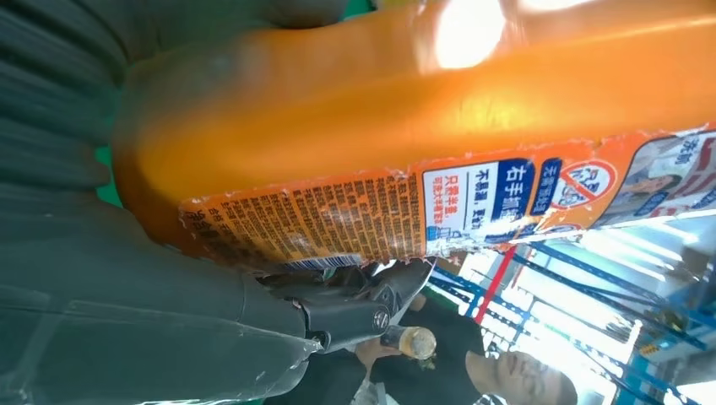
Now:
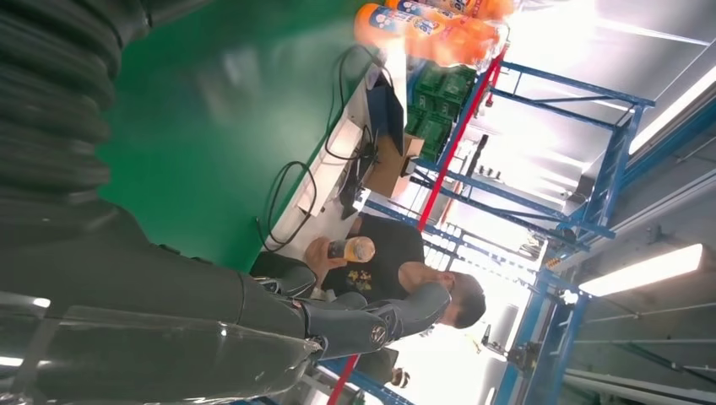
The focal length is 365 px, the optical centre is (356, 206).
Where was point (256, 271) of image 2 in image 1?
hidden
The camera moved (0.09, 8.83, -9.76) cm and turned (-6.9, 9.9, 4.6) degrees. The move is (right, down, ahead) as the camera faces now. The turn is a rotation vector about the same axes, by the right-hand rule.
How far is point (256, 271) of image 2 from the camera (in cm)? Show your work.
In image 1: hidden, so can't triangulate
Estimated depth ≈ 76.3 cm
